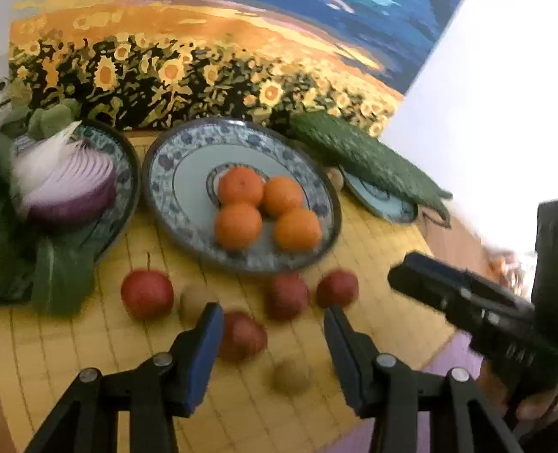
> Where along the depth axis is point (298, 39), counting from the camera in mm?
around 215 mm
> Could you estimate how much farther point (387, 306) is from the camera than point (268, 387) in mm?
around 83 mm
> How far back from the lens is point (260, 174) in mm?
around 243 mm
